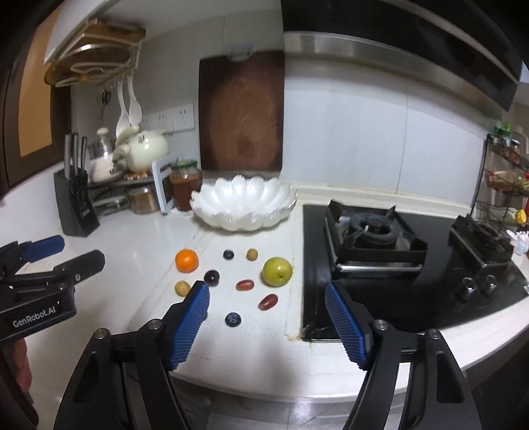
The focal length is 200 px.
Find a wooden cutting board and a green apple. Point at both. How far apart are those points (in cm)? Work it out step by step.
Wooden cutting board: at (241, 97), depth ≈ 51.4 cm
Green apple: at (276, 269), depth ≈ 31.3 cm
Offset in the image plane ≈ 45.7 cm
Depth offset = 51.4 - 31.3 = 20.1 cm
Total distance = √(offset in the image plane² + depth offset²) = √(45.7² + 20.1²) = 49.9 cm
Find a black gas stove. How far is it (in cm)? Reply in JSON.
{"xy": [421, 272], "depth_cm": 33.0}
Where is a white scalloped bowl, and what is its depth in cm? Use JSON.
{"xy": [239, 203], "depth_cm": 61.1}
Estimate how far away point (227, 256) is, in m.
0.393
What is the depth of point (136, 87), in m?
0.527
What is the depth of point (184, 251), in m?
0.358
